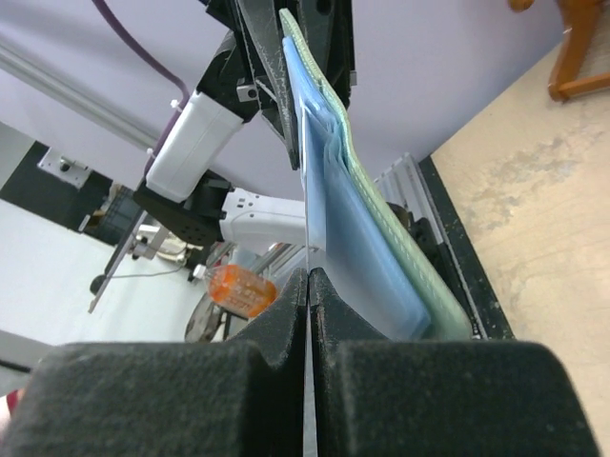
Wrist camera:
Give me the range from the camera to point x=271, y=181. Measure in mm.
Depth: 822 mm.
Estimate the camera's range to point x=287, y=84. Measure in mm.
Estimated at 187 mm.
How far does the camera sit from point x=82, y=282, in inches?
Roughly 106.3 in from the viewpoint.
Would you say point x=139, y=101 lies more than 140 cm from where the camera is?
No
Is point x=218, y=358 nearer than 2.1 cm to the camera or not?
No
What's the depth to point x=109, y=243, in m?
It's roughly 3.016 m from the lens.
